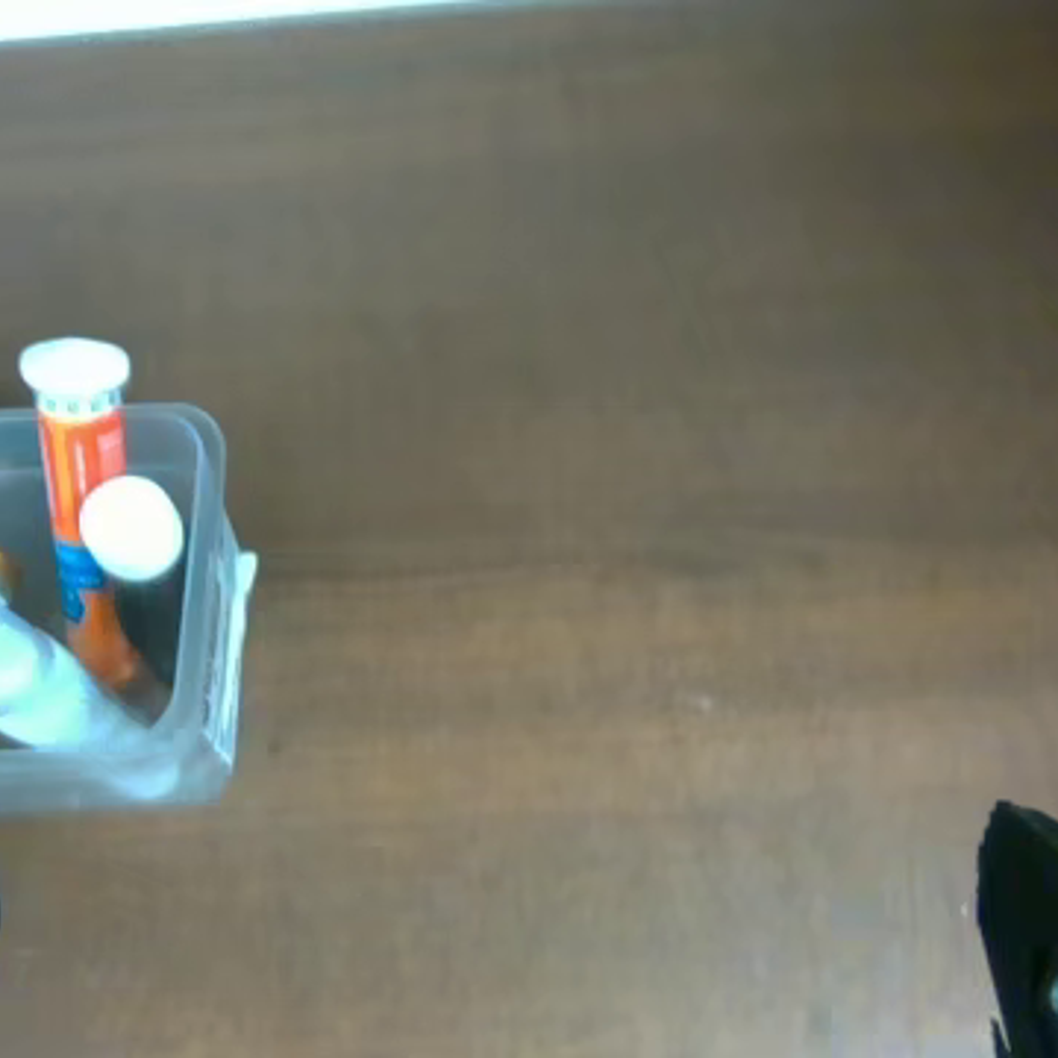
Report the depth value at the white bottle cap at (133, 530).
[1] 30.8 cm
[2] 14.0 cm
[3] 2.9 cm
[4] 6.4 cm
Answer:
1
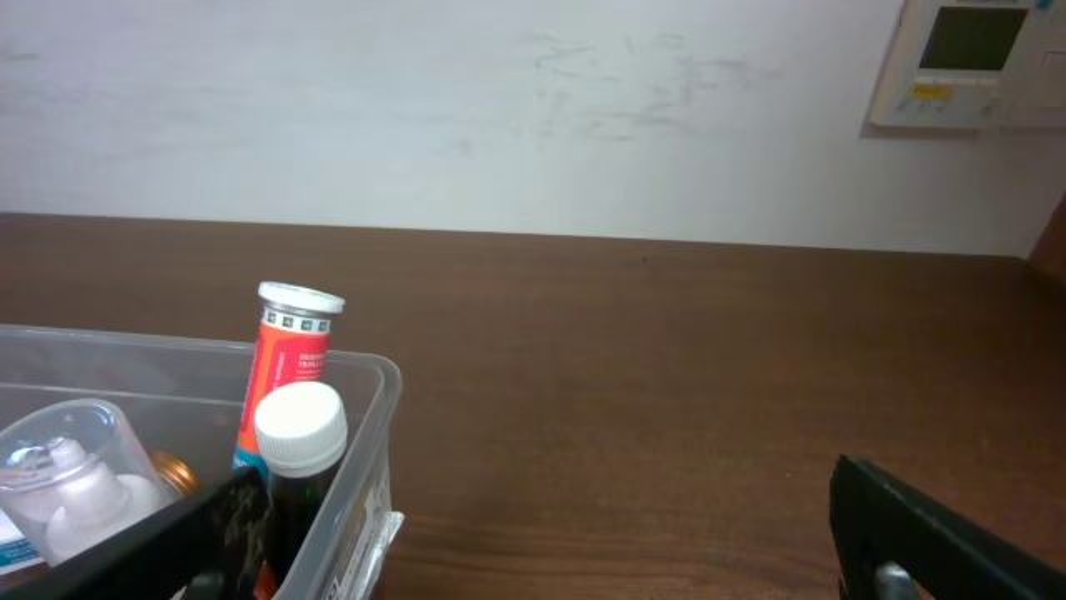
Report the depth value at the container at (172, 380).
[1] 48.4 cm
[2] 91.9 cm
[3] 25.5 cm
[4] 174.3 cm
Answer:
3
